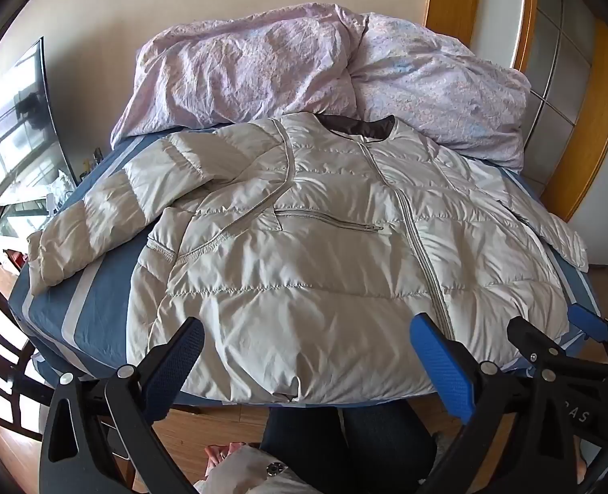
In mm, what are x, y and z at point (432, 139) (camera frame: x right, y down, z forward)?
(323, -272, 526)

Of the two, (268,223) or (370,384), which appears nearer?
(370,384)

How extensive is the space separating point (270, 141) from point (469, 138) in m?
0.505

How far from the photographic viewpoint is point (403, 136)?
475 millimetres

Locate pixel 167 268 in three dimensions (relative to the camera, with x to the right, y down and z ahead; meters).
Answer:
(-0.134, 0.021, 0.217)

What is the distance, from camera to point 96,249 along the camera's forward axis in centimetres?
23.6

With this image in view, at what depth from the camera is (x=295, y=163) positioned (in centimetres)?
36.2

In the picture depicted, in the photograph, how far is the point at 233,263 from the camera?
21.3 centimetres

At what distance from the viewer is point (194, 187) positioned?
11.34 inches

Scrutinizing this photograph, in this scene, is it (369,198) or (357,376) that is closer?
(357,376)

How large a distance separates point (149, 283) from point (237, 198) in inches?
5.52

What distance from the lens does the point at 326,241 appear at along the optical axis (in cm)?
24.1

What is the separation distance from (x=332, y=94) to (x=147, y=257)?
48.3cm

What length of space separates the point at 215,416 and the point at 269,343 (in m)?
0.787

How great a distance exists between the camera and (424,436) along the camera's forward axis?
279mm

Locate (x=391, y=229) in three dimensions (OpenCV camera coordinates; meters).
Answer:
(0.102, -0.021, 0.278)

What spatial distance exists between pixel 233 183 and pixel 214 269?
6.12 inches

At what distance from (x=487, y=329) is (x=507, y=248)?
0.142 metres

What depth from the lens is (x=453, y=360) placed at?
68 mm

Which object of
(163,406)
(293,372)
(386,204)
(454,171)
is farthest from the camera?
(454,171)

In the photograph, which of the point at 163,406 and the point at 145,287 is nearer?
the point at 163,406

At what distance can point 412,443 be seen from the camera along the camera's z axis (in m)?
0.269

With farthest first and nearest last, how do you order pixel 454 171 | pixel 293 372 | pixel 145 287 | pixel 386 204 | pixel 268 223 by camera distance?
pixel 454 171, pixel 386 204, pixel 268 223, pixel 145 287, pixel 293 372
